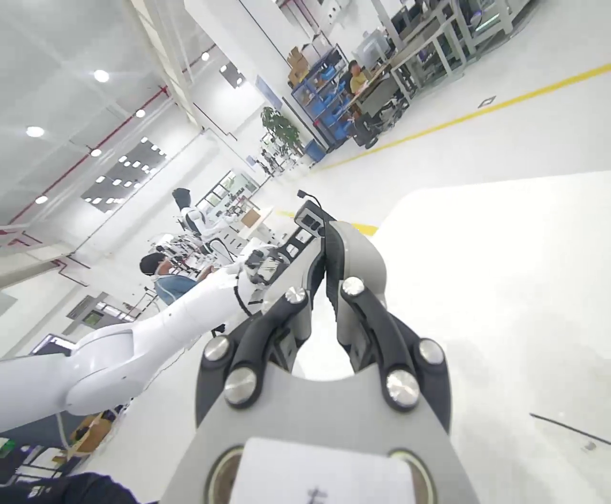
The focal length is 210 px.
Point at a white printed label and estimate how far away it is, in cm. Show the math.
Pixel: (277, 471)
Edge pixels: (238, 471), (410, 471)
Apparent size = 410 - 238 = 172 px
Actual size: about 3.7 cm
Distance = focal length * actual size / apparent size = 210 * 3.7 / 172 = 4.5 cm
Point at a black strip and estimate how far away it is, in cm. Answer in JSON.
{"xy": [533, 415], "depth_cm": 22.6}
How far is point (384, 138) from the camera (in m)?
3.415
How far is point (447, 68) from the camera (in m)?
2.854
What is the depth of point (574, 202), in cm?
33.7
